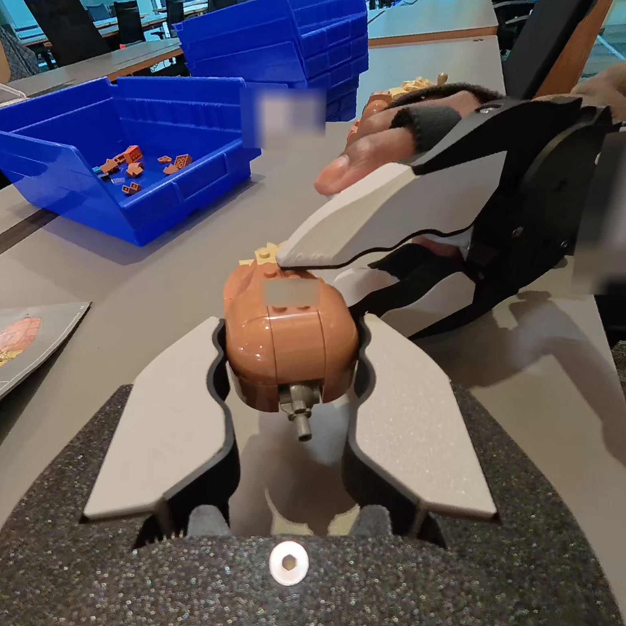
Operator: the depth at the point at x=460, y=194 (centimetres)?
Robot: 13.2 cm
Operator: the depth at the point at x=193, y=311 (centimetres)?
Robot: 26.4 cm
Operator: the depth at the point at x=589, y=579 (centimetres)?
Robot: 5.1 cm
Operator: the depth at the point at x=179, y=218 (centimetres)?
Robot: 36.9 cm
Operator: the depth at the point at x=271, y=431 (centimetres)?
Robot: 18.3 cm
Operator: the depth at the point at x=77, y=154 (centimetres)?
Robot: 26.5 cm
